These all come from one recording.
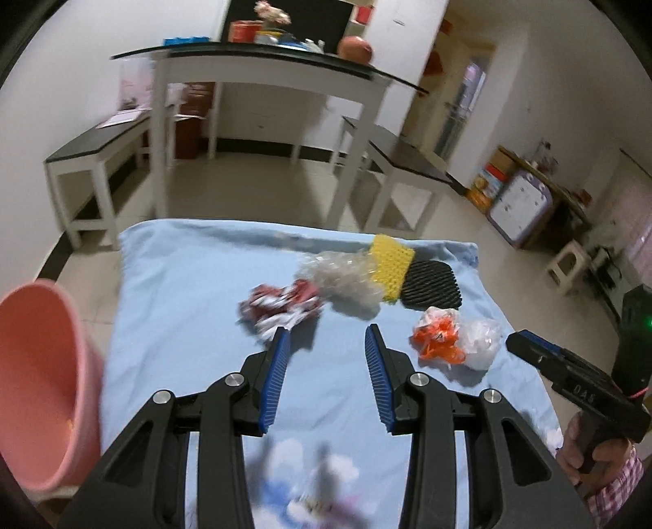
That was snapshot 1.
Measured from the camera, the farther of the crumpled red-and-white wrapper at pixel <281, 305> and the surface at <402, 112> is the surface at <402, 112>.
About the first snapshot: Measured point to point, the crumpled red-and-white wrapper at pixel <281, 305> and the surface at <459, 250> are 0.316 m apart.
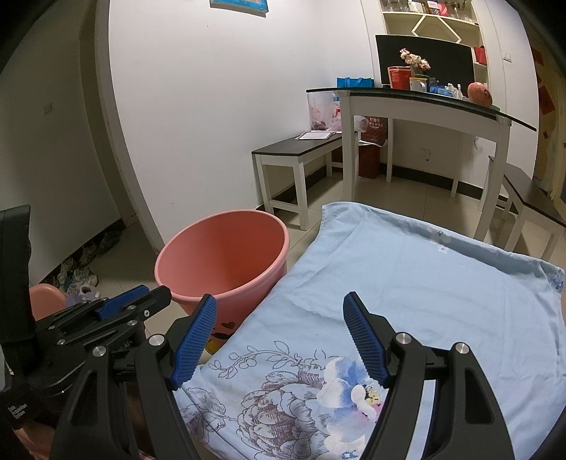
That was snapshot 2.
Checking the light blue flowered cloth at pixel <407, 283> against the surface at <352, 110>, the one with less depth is the light blue flowered cloth at pixel <407, 283>.
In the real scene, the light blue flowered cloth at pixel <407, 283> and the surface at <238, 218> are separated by 0.318 m, point to point.
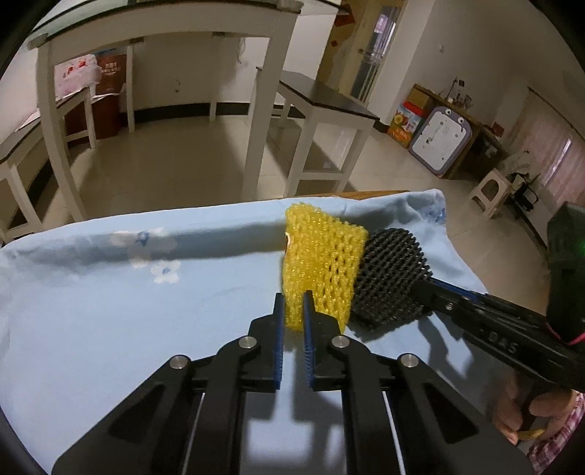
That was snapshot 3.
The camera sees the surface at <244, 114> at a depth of 1.546 m.
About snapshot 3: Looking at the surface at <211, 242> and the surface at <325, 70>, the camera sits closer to the surface at <211, 242>.
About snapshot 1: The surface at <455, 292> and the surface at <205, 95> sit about 1.709 m from each other.
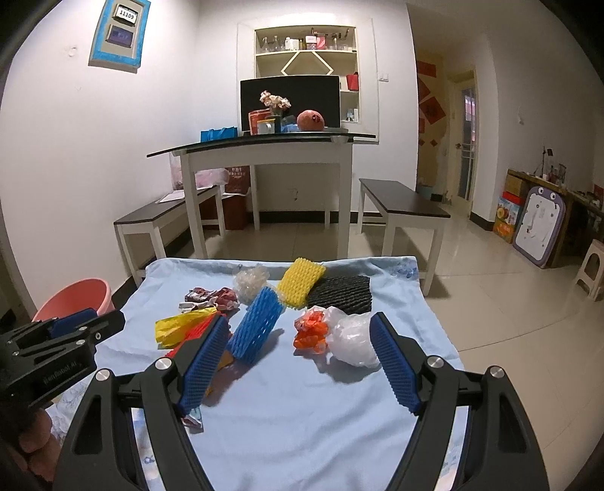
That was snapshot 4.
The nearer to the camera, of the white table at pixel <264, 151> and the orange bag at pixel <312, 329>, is the orange bag.
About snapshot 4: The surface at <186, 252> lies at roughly 1.617 m from the camera.
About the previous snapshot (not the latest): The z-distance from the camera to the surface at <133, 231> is 0.122 m.
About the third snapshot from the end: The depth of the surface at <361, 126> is 1.471 m.
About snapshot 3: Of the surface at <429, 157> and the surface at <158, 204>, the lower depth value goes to the surface at <158, 204>.
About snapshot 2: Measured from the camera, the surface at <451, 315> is 0.205 m away.
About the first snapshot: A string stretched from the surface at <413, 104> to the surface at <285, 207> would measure 2.618 m.
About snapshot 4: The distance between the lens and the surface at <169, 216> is 1.070 m.
